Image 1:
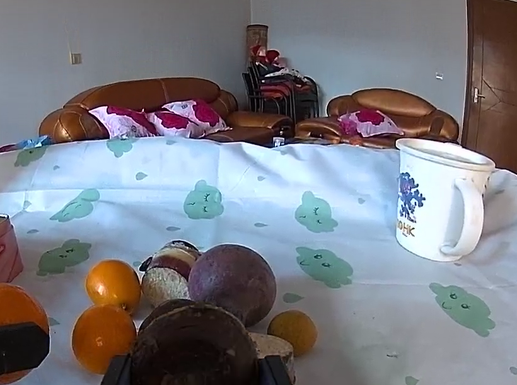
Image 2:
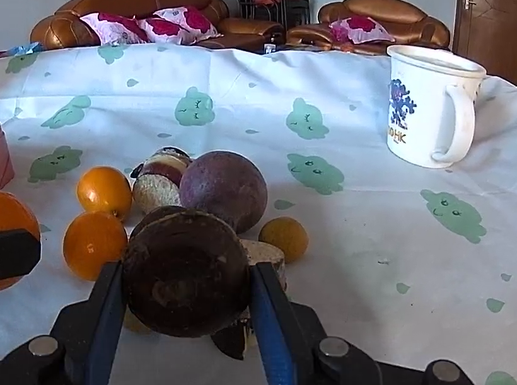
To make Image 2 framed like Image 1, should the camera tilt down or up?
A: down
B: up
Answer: B
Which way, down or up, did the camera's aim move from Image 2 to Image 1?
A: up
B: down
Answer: A
